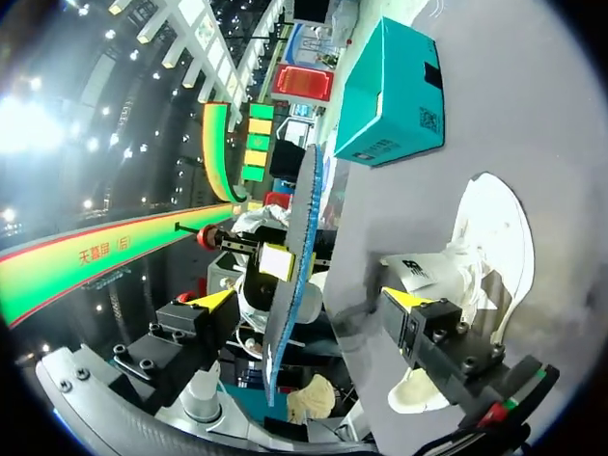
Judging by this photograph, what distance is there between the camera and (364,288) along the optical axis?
549mm

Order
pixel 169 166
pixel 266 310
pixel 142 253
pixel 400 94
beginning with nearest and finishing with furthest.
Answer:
pixel 266 310 → pixel 400 94 → pixel 142 253 → pixel 169 166

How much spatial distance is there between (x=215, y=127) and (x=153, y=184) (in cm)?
287.7

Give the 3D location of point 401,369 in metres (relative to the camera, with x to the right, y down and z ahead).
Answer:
(0.182, 0.273, 0.286)

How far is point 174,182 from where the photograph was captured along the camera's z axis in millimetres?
5634

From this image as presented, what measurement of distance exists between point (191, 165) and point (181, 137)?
44.58 inches

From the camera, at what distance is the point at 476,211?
16.3cm

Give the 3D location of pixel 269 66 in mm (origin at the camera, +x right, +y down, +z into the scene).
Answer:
(-1371, -6171, 5942)

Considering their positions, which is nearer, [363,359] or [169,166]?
[363,359]

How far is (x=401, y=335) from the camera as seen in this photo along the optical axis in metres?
0.08

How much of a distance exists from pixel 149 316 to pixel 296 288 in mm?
7576

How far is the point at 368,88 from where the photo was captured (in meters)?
0.57

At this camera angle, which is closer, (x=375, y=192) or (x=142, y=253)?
(x=375, y=192)

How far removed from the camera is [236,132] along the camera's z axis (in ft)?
22.55

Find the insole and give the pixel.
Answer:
(300, 239)

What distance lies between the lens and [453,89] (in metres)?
0.24

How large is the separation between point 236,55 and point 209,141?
3.70 meters

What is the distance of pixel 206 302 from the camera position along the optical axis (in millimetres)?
87
